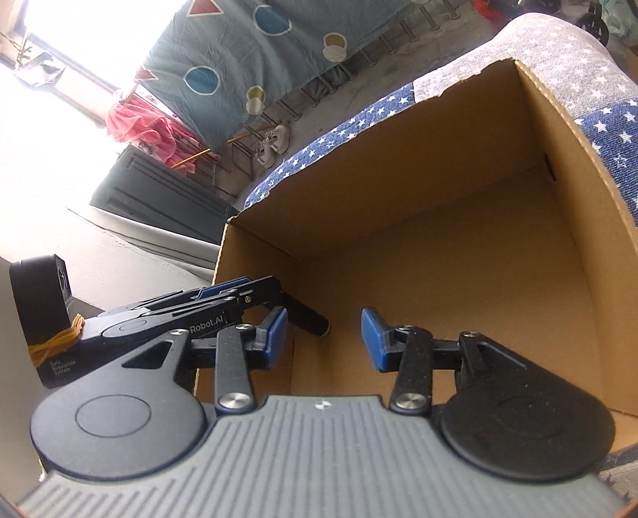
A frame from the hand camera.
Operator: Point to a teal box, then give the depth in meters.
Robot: This photo doesn't show any teal box.
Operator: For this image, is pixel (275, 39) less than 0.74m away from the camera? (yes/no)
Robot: No.
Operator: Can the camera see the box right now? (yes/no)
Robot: Yes.
